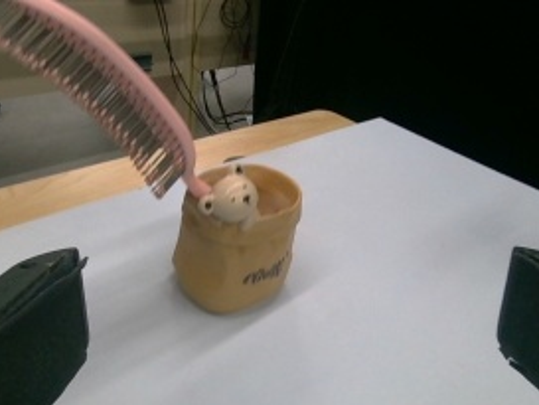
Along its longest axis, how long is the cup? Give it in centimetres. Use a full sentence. Tip to tip, the cup measures about 10.7 cm.
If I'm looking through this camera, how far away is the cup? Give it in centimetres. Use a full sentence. The scene depth at the cup is 26.5 cm.
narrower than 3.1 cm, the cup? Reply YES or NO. NO
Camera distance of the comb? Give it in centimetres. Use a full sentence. The comb appears at a camera distance of 19.3 cm.
